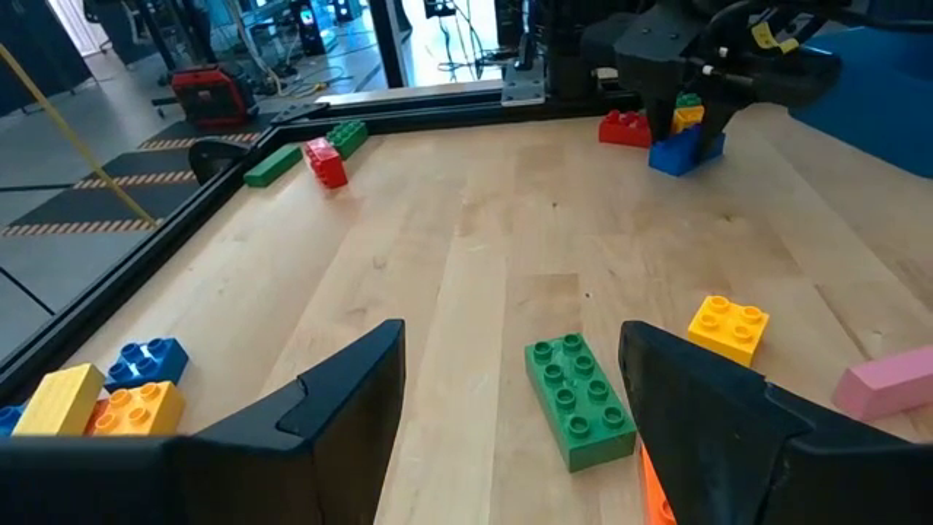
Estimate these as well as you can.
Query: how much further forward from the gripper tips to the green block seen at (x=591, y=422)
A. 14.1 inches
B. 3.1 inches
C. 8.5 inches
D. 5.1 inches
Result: B. 3.1 inches
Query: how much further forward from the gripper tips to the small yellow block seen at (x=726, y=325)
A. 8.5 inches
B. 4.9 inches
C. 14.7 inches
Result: B. 4.9 inches
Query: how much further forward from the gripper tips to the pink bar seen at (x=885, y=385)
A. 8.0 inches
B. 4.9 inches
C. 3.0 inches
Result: C. 3.0 inches
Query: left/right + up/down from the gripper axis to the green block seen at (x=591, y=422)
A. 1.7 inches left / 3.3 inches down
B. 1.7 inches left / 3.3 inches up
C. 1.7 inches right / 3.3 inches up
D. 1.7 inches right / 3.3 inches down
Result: D. 1.7 inches right / 3.3 inches down
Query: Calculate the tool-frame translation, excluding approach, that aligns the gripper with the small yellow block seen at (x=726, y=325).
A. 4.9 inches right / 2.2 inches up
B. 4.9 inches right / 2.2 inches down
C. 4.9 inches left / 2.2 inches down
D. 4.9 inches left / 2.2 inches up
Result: B. 4.9 inches right / 2.2 inches down
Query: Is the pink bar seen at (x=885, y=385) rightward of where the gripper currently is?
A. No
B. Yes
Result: B. Yes
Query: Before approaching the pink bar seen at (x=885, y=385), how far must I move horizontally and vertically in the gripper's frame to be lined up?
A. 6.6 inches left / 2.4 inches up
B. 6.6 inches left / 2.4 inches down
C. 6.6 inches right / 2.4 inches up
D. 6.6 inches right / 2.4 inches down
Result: D. 6.6 inches right / 2.4 inches down
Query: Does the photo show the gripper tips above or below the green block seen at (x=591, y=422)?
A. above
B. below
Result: A. above
